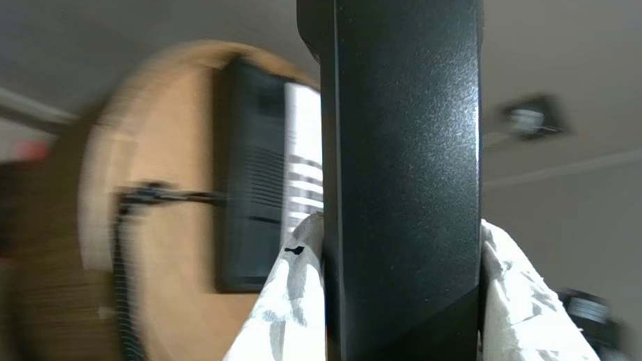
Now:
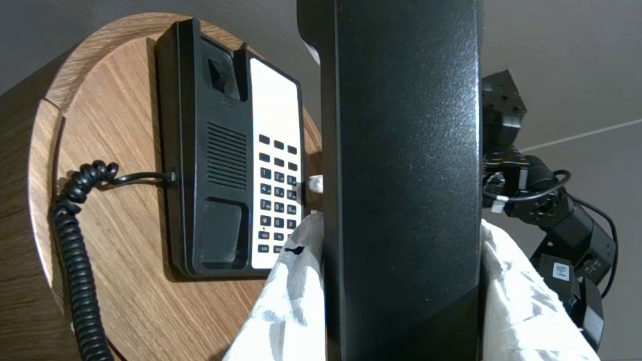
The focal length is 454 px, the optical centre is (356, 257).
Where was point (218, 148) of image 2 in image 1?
[263, 170]
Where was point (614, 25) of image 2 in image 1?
out of view
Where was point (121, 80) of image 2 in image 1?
[181, 107]
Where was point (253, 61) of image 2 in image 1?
[294, 86]
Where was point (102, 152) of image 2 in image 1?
[160, 173]
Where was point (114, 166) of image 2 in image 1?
[170, 186]
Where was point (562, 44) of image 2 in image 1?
[610, 69]
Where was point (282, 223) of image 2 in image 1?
hidden
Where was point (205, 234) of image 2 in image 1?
[247, 251]
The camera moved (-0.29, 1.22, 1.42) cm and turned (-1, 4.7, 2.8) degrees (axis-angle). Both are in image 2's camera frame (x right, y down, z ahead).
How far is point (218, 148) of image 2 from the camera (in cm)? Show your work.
In image 1: (263, 170)
Lens distortion: small
With the camera's turn undone = (263, 170) rotated by (1, -4.7, -2.8) degrees = (219, 166)
Shift in y = 166 - 148 = 18 px
Pixels from centre = 166 - 257 = -91 px
Depth = (focal length × move down - pixels from centre × move ahead) / shift = (454 × 1.22 - (-91) × 1.42) / 18 = (553.88 - (-129.22)) / 18 = 683.1 / 18 = 38.0 cm
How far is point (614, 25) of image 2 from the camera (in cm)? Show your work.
In image 1: out of view, so can't triangulate
Depth ≈ 68.8 cm
